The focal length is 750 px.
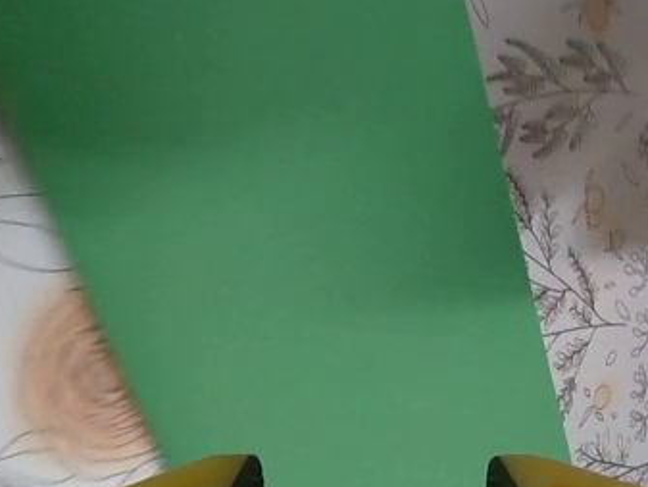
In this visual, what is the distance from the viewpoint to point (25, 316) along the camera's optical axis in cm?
14.2

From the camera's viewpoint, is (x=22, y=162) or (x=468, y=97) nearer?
(x=22, y=162)

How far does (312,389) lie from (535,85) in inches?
4.52

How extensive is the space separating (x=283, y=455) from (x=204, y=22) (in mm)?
94

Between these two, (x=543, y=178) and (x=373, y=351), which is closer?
(x=373, y=351)

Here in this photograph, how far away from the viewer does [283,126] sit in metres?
0.154

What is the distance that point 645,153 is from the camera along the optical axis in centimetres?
25.8

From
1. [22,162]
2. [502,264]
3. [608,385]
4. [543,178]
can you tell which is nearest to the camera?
[22,162]

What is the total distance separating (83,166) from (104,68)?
1.8 centimetres

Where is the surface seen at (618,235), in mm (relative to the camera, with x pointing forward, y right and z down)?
(253, 101, -3)

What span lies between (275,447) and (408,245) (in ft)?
0.178

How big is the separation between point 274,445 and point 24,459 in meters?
0.051

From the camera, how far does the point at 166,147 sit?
145 mm

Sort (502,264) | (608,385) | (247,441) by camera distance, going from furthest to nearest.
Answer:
1. (608,385)
2. (502,264)
3. (247,441)

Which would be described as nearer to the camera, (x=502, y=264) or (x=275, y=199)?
(x=275, y=199)

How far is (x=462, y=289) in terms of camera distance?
7.24 inches

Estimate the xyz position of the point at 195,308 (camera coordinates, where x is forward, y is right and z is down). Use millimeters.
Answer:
(154, -26, 13)

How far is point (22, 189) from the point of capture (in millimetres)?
139

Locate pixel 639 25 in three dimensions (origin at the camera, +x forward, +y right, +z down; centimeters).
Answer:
(24.7, 10.8, -7.4)

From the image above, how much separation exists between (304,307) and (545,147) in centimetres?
10.3

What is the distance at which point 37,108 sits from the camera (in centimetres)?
13.6

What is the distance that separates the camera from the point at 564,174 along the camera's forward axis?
0.761 ft

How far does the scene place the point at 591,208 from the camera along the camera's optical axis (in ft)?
0.795
